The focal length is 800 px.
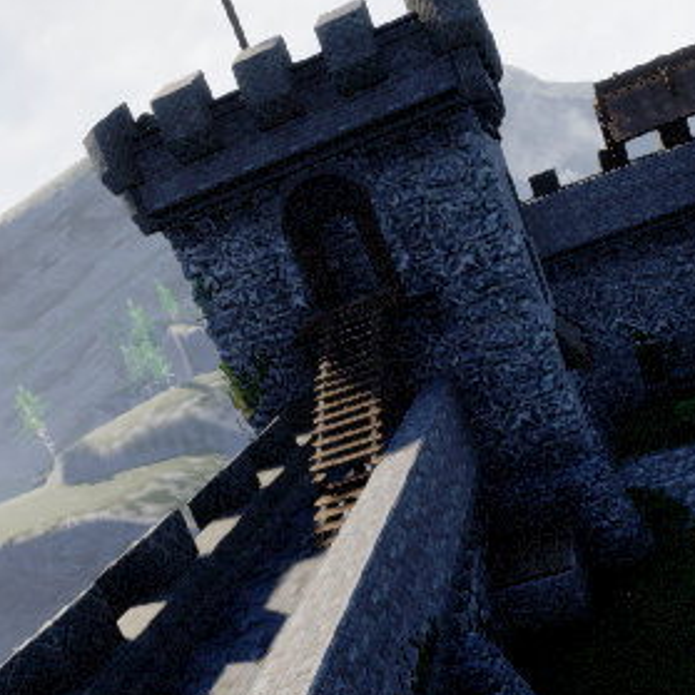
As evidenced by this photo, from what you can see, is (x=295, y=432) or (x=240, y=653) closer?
(x=240, y=653)

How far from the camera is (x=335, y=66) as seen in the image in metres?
21.7

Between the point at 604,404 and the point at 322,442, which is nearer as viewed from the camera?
the point at 322,442

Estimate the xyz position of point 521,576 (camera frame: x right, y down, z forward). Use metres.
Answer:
(4.76, 6.20, 20.83)

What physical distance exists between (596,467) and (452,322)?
604cm

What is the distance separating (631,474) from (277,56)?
18606 mm

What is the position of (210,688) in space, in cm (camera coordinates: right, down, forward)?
(-211, 540, 1261)

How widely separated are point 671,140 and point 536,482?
71.5ft

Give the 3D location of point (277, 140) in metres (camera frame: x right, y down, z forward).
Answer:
(-1.82, -5.73, 22.98)

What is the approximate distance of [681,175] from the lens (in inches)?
1314

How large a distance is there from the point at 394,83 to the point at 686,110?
17.4 metres

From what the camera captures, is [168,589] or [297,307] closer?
[168,589]

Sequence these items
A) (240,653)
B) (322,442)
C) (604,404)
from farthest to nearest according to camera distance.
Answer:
(604,404) → (322,442) → (240,653)

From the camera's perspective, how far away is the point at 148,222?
24.4 meters

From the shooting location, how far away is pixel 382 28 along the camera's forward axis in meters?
21.7

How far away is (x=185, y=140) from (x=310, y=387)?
787 centimetres

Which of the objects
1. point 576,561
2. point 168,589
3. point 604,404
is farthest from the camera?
point 604,404

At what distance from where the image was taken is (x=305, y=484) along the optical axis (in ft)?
69.3

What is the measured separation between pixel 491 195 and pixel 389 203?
115 inches

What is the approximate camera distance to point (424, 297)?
2293cm

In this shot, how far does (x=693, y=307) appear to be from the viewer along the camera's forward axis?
34819 millimetres

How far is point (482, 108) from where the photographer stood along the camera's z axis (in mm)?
22641

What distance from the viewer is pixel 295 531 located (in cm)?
1848
